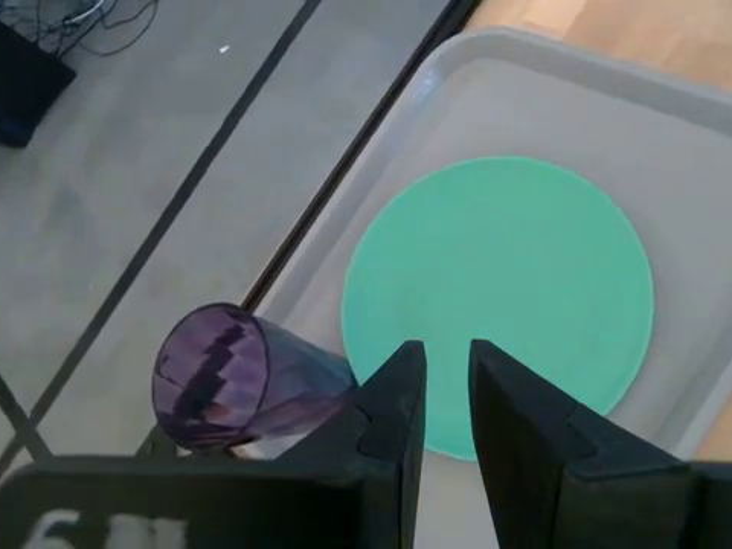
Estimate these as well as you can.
the cup at <227, 374> L-R distance from jaws ... 0.130 metres to the left.
Camera frame vertical offset sign from the tool axis for the cup at <227, 374> ... Down.
